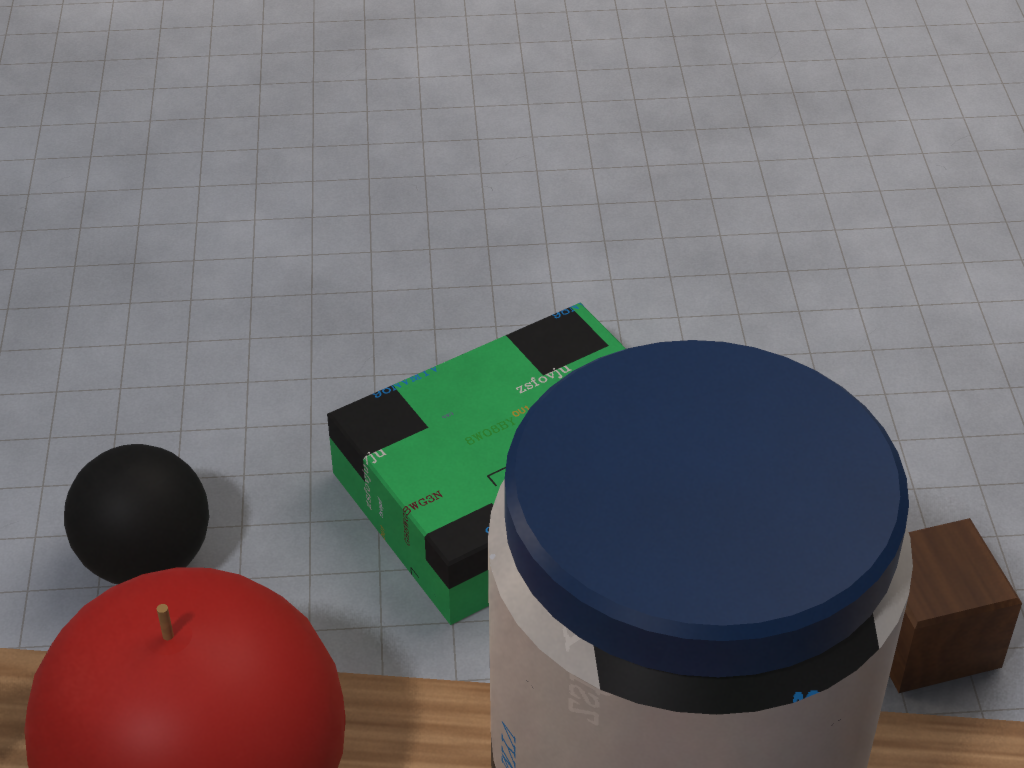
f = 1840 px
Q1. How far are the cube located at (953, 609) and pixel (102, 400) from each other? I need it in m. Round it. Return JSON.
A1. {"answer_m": 0.27}

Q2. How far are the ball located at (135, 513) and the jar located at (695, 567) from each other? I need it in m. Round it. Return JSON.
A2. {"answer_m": 0.20}

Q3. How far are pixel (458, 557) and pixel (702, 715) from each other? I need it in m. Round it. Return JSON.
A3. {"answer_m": 0.16}

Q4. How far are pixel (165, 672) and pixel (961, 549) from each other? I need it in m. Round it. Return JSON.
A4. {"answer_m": 0.21}

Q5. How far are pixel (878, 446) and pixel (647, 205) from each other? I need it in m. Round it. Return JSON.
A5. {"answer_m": 0.29}

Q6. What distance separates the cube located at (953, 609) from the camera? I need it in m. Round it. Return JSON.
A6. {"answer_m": 0.48}

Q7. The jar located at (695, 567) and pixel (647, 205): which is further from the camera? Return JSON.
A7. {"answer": "pixel (647, 205)"}

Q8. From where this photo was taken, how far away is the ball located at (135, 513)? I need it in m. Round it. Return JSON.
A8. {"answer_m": 0.49}

